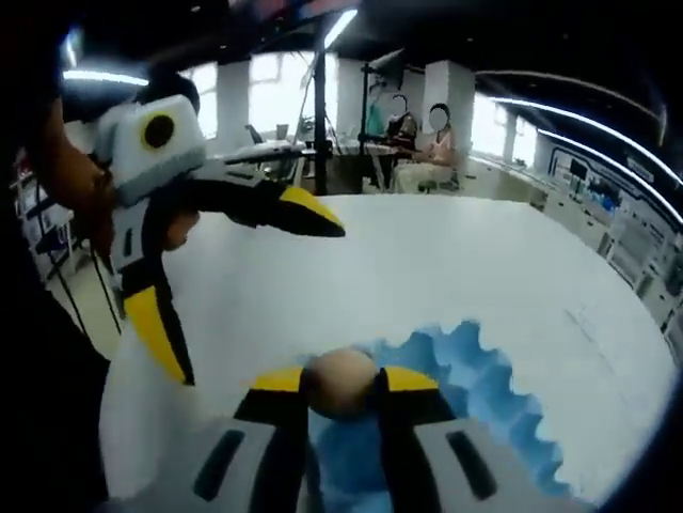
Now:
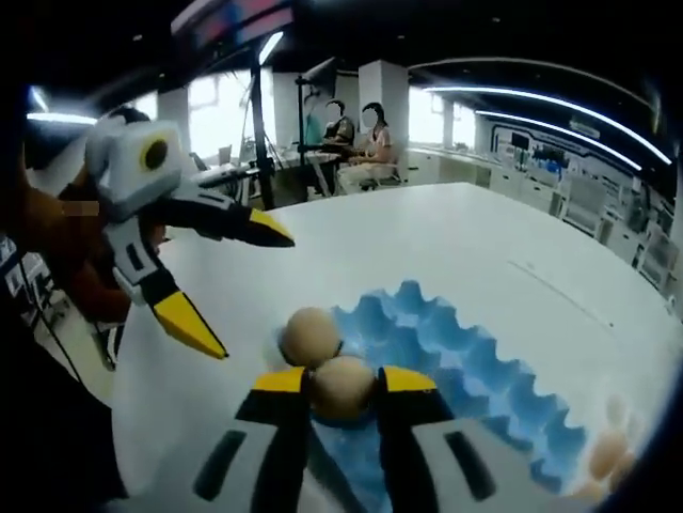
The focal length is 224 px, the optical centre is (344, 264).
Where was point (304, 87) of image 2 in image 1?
[370, 75]
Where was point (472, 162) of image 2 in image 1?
[530, 182]
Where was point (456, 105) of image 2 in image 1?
[519, 119]
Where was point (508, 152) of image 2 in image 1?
[565, 178]
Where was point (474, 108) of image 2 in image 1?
[536, 126]
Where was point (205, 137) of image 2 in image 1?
[264, 111]
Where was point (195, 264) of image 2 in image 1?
[229, 243]
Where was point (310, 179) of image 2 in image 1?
[366, 169]
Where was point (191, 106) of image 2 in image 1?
[252, 80]
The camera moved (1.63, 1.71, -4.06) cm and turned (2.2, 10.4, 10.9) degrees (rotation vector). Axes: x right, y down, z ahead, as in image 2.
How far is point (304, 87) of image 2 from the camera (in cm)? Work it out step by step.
Same point in image 1: (370, 75)
Lens distortion: too large to triangulate
Depth by eye ≈ 138.4 cm
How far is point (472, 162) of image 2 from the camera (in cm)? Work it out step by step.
Same point in image 1: (530, 182)
Lens distortion: too large to triangulate
Depth by eye ≈ 265.6 cm
